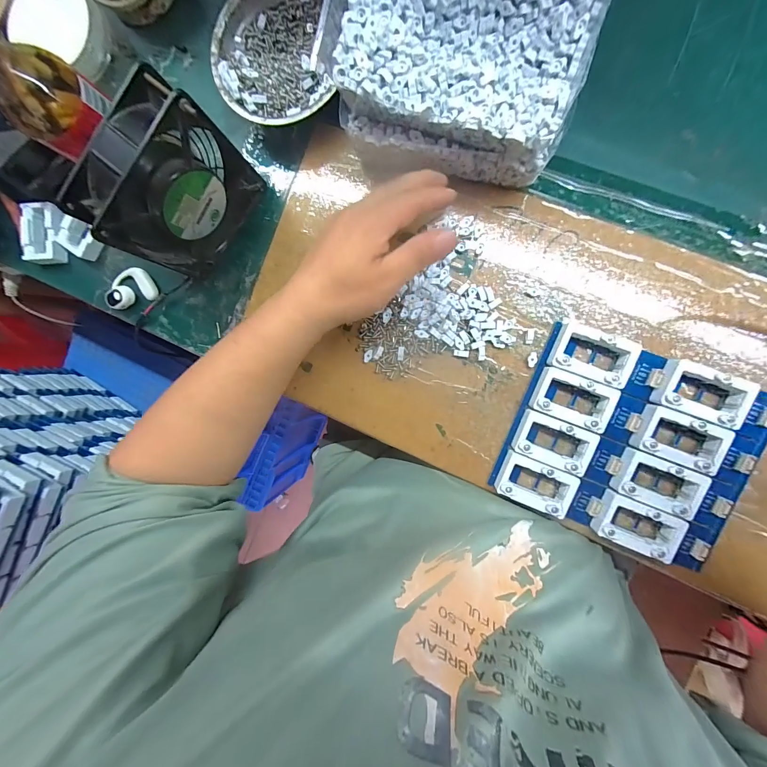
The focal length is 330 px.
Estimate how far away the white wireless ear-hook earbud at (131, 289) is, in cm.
35.3
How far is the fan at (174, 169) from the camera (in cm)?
28.5
